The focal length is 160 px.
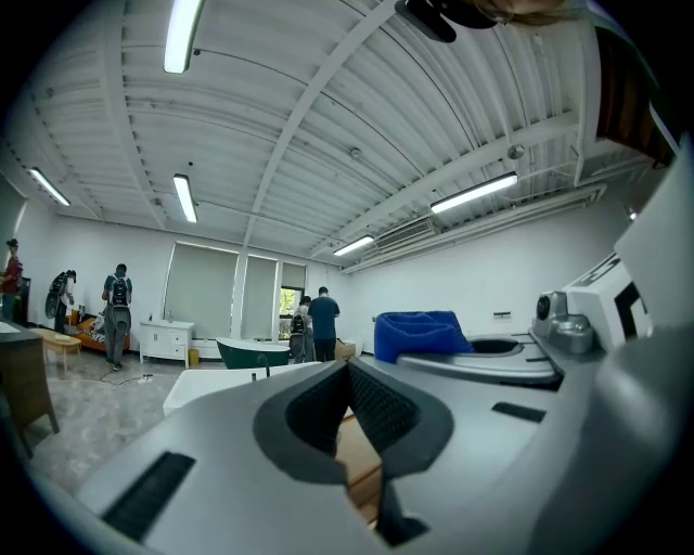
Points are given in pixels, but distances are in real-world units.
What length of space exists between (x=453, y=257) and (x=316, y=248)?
3.215 metres

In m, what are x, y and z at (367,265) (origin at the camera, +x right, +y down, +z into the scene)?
(0.554, -0.386, 4.402)

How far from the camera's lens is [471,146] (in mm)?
1313

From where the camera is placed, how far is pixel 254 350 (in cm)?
217.7

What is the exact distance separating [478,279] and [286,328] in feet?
15.025

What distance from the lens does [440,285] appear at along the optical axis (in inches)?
124.63

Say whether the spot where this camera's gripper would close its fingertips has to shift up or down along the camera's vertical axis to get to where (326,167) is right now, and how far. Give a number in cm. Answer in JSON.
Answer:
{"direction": "up", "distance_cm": 144.3}

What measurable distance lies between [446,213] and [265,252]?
4.235 metres

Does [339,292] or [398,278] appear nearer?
[398,278]

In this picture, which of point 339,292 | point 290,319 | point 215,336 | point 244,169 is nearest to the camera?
point 244,169

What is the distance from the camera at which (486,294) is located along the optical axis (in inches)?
96.60

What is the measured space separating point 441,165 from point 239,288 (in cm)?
450.3

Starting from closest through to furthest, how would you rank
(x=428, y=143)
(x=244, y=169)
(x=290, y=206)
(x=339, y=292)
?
(x=428, y=143), (x=244, y=169), (x=290, y=206), (x=339, y=292)

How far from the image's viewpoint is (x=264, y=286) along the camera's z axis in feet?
12.887

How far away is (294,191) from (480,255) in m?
3.459

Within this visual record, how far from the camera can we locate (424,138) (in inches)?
53.16

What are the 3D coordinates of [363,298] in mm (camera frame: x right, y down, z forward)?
(511, 574, 4822)

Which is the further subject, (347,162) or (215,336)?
(215,336)

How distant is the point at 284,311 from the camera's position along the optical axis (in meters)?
4.228

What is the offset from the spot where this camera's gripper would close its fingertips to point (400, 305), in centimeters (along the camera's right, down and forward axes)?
(130.4, 57.5, 374.3)

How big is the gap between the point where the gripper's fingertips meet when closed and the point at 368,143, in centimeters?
207.4

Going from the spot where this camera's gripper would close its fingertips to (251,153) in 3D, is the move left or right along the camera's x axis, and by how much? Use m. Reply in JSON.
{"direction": "left", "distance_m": 1.120}

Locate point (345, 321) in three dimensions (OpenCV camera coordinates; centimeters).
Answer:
(-3.7, 134.3, 513.4)

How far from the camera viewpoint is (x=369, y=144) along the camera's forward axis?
1.501m

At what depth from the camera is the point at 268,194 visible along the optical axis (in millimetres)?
2252

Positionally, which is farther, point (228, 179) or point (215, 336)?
point (215, 336)

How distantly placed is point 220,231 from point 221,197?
1.320 metres
